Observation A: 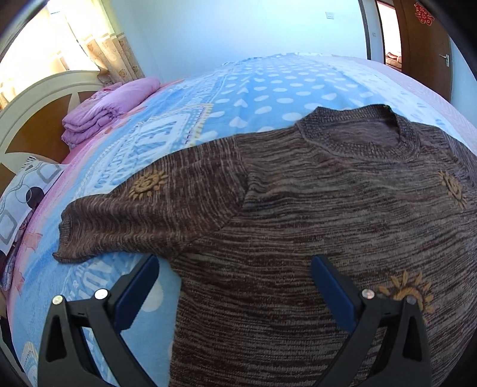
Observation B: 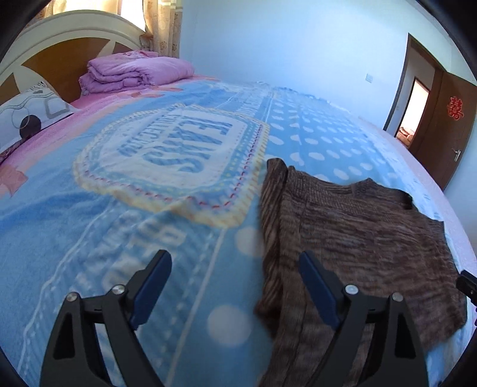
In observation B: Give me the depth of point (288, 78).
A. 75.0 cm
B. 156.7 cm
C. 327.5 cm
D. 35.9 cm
B
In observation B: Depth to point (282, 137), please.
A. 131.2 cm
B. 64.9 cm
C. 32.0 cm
C
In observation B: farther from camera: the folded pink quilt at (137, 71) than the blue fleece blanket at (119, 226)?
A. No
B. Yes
B
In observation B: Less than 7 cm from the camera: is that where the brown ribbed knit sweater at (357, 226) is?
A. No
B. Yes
A
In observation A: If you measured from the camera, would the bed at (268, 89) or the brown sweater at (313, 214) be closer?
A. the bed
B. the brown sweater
B
